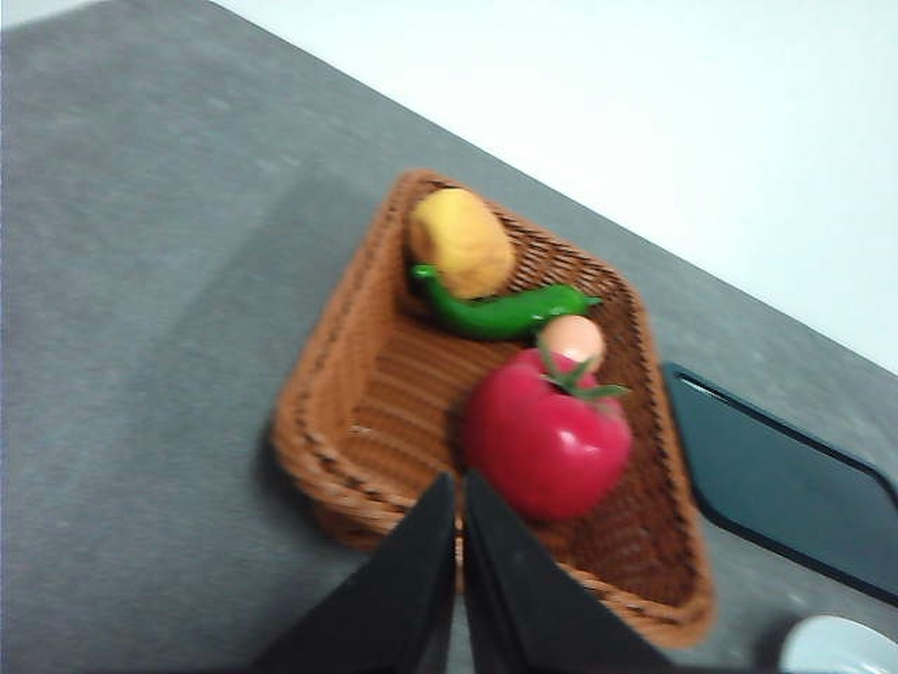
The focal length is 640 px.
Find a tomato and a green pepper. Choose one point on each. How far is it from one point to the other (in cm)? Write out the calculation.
Tomato: pixel (550, 448), depth: about 27.6 cm
Green pepper: pixel (512, 316), depth: about 41.2 cm
Difference across the image: about 6.2 cm
Depth difference = 41.2 - 27.6 = 13.6 cm
Straight-line distance = sqrt(difference across the image^2 + depth difference^2) = sqrt(6.2^2 + 13.6^2) = 14.9 cm
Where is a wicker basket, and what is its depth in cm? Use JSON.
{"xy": [372, 396], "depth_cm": 33.4}
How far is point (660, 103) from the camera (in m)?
0.682
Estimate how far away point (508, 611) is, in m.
0.076
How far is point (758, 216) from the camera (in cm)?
75.8
